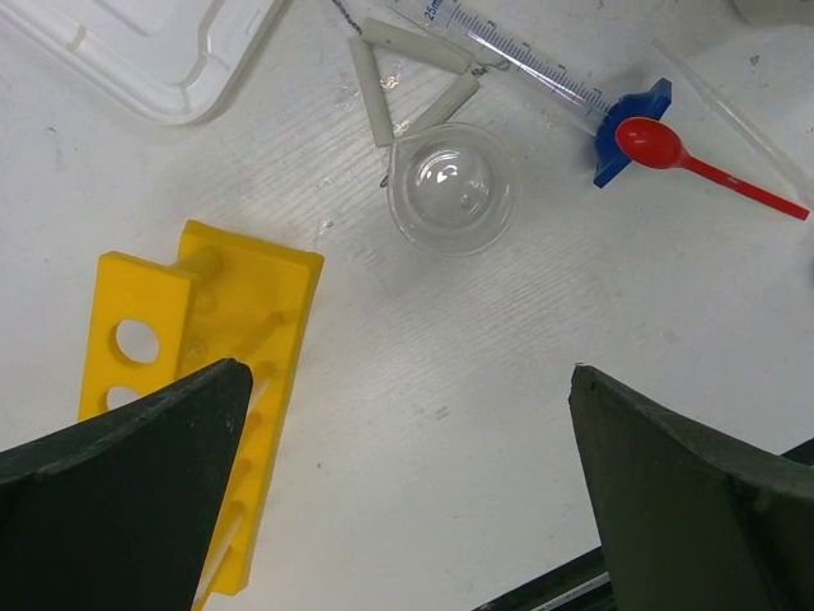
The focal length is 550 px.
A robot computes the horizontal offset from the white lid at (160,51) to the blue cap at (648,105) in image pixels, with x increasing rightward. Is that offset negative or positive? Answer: Positive.
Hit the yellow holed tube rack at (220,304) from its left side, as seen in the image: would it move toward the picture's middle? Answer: Yes.
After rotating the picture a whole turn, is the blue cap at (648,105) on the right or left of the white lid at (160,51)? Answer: Right.
